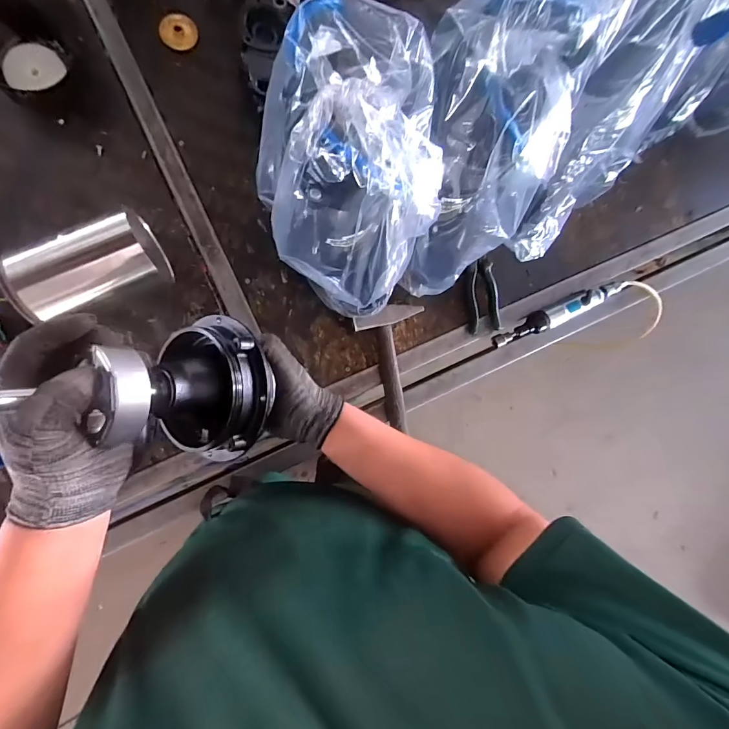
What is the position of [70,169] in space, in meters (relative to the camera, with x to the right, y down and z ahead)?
(-0.462, -0.306, 0.609)

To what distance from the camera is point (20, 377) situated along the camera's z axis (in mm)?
288

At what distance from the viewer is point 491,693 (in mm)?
183

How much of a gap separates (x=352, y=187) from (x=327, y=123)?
5.2 cm

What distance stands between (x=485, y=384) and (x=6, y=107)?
5.051 ft

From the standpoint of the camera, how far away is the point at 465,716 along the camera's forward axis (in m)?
0.178

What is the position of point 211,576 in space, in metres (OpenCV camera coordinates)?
(-0.127, 0.176, 0.322)

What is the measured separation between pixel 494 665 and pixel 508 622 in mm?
28

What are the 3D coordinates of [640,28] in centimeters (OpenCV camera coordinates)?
(27.3, -33.2, 38.3)

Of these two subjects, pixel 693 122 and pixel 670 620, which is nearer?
pixel 670 620

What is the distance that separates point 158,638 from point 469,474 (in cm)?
30.0

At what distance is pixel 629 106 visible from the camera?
44.3cm

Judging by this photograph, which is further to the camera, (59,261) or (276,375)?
(59,261)

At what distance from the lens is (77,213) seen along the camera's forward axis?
24.36 inches

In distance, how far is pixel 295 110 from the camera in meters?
0.304

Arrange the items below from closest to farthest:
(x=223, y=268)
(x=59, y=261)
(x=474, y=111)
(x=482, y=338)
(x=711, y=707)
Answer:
(x=711, y=707) → (x=474, y=111) → (x=59, y=261) → (x=223, y=268) → (x=482, y=338)

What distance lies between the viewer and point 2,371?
0.285 metres

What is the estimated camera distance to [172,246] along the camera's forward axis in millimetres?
628

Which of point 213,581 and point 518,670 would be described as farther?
point 213,581

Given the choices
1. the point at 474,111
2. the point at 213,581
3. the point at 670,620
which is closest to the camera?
the point at 670,620

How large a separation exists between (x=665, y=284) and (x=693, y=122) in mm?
307

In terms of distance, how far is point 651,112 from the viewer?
48.4 centimetres

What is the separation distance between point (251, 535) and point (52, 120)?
0.693 m
